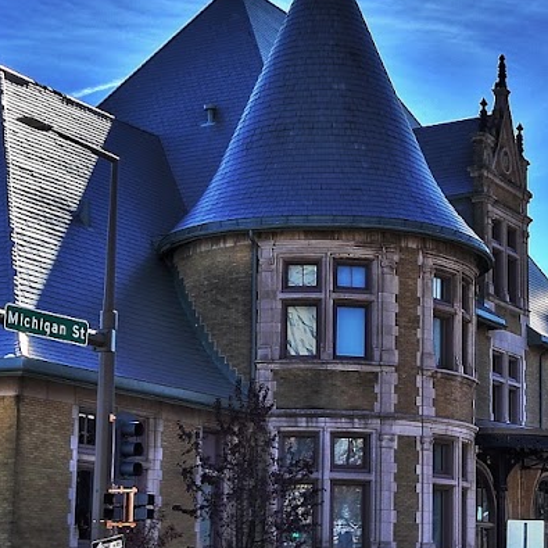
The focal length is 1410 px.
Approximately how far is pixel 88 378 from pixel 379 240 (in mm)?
9147

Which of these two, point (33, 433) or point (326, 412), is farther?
point (326, 412)

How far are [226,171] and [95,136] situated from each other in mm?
3856

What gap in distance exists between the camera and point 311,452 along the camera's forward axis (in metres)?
32.7

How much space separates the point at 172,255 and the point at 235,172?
271 cm

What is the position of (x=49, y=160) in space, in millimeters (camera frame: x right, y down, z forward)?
(-5315, -2691, 33391)

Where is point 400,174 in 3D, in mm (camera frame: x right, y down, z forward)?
(3049, -2411, 34400)

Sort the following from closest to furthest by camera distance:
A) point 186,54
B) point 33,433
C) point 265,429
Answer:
point 33,433
point 265,429
point 186,54

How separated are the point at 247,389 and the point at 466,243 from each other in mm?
6680

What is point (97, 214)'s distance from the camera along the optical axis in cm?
3345

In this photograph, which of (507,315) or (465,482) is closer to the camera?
(465,482)

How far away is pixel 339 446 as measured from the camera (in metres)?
32.9

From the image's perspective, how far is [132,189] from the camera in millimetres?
36025

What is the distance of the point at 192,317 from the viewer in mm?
34251

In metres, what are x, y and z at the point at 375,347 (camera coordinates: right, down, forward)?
(2.36, 1.72, 33.05)

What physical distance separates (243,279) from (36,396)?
7.96 meters

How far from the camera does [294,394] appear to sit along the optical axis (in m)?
32.8

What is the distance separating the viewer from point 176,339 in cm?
3297

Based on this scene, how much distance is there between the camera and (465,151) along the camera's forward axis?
43.0 meters

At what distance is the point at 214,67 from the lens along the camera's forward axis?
41844 mm

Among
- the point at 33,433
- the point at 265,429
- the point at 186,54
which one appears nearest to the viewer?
the point at 33,433

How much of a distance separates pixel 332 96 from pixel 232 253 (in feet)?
15.4
